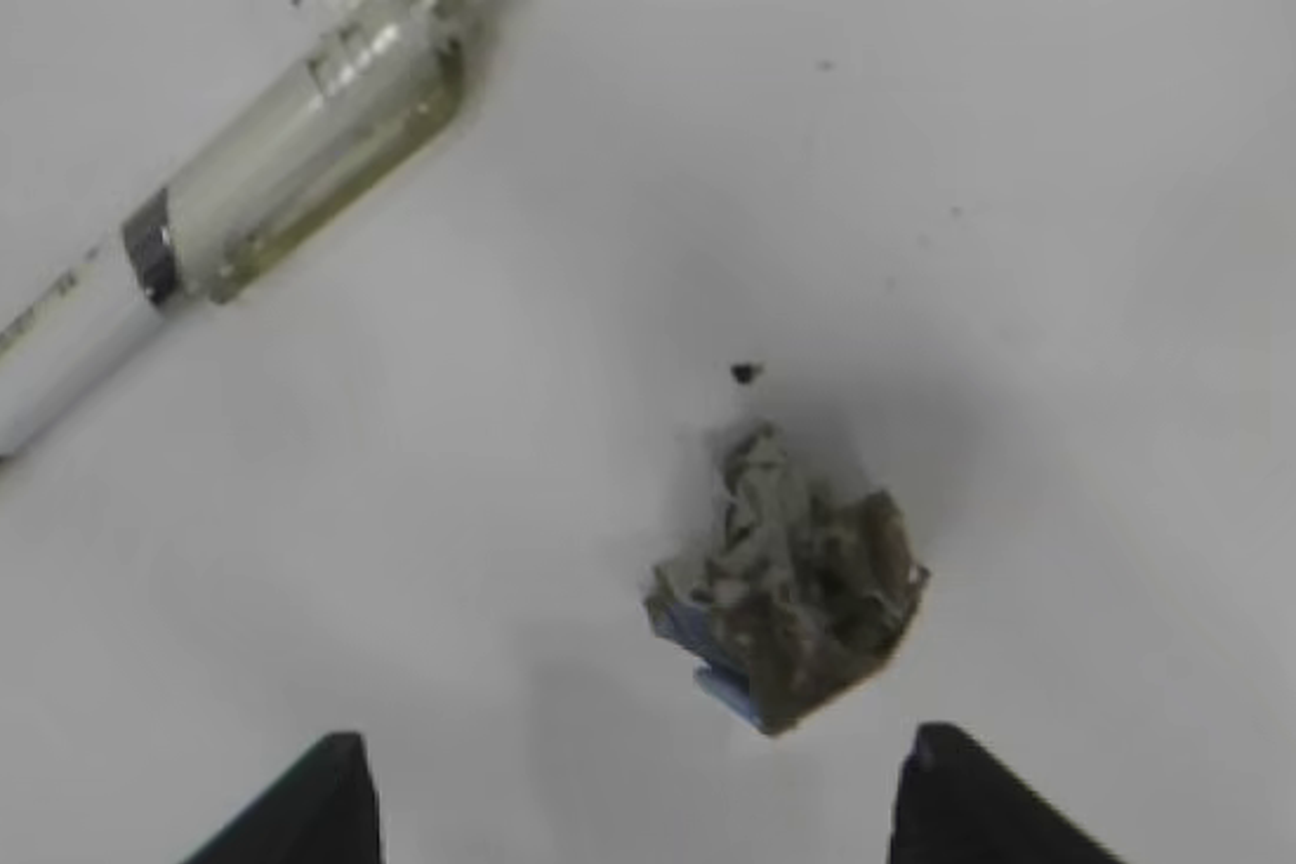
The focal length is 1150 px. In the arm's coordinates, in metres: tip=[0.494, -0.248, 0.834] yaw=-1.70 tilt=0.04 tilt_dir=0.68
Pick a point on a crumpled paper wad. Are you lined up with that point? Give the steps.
Crumpled paper wad: pixel (790, 601)
Going straight down, the gripper lands at: (632, 568)
Error right in the image ≈ 0.019 m
Error up in the image ≈ 0.008 m, ignoring height (the point only appears below the landing spot because of the viewpoint)
Image right, in the arm's axes = (cos(yaw), sin(yaw)) = (cos(-1.70), sin(-1.70)) = (-0.129, -0.992)
Image up, in the arm's axes = (-sin(yaw), cos(yaw)) = (0.992, -0.129)
Move = error right × image right + error up × image up = 0.019 × (-0.129, -0.992) + 0.008 × (0.992, -0.129) = (0.005, -0.020) m
Goal = tip + move = (0.494, -0.248) + (0.005, -0.020) = (0.499, -0.268) m
Length of the move = √(0.005² + (-0.020)²) = 0.021 m
Lined up (within 0.02 m)? 0.021 ≥ 0.02, so no
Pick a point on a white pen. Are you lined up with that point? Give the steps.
White pen: pixel (192, 224)
Going straight down, the gripper lands at: (632, 568)
Error right in the image ≈ -0.054 m
Error up in the image ≈ 0.047 m
Image right, in the arm's axes = (cos(yaw), sin(yaw)) = (cos(-1.70), sin(-1.70)) = (-0.129, -0.992)
Image up, in the arm's axes = (-sin(yaw), cos(yaw)) = (0.992, -0.129)
Move = error right × image right + error up × image up = -0.054 × (-0.129, -0.992) + 0.047 × (0.992, -0.129) = (0.054, 0.048) m
Goal = tip + move = (0.494, -0.248) + (0.054, 0.048) = (0.548, -0.200) m
Length of the move = √(0.054² + 0.048²) = 0.072 m
Lined up (within 0.02 m)? 0.072 ≥ 0.02, so no
